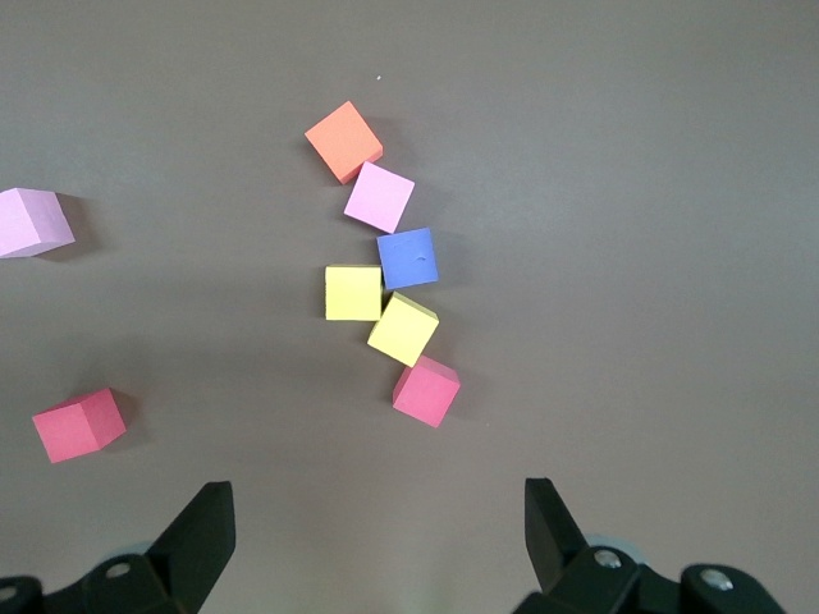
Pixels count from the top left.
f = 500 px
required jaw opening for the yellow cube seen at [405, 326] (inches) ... 2
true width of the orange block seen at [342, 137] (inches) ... 2
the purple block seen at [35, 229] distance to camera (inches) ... 21
